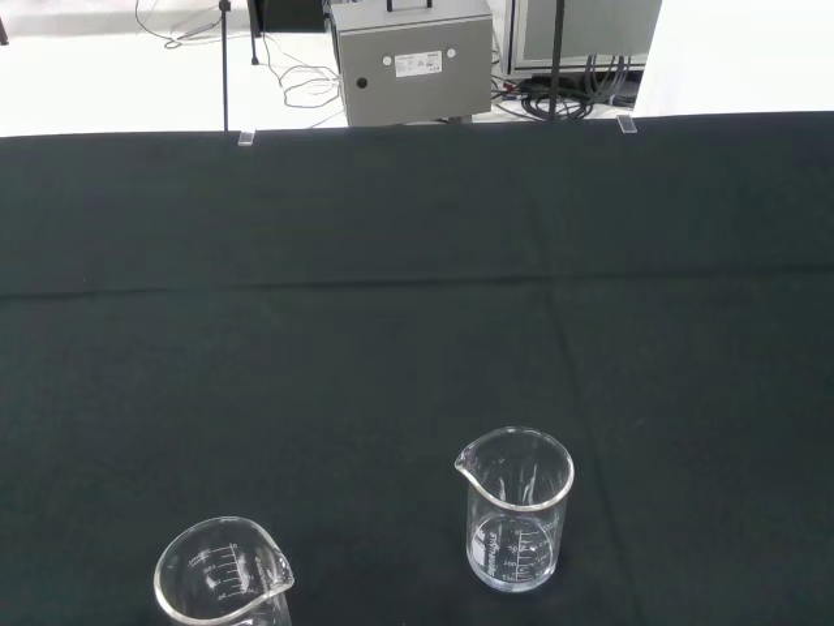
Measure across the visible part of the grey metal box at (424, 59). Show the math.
Physical size ≈ 39.3 cm
Opposite edges: (339, 64), (490, 56)
Apparent size = √((490 - 339)² + (64 - 56)²) = 151 px
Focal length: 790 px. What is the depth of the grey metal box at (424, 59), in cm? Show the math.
Depth = focal length · physical size / apparent size = 790 · 39.3 / 151 = 205.6 cm
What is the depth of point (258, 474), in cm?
62.2
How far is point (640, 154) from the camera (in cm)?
99.8
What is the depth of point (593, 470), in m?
0.623
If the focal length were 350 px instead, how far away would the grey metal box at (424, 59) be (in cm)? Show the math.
Depth = focal length · physical size / apparent size = 350 · 39.3 / 151 = 91.1 cm
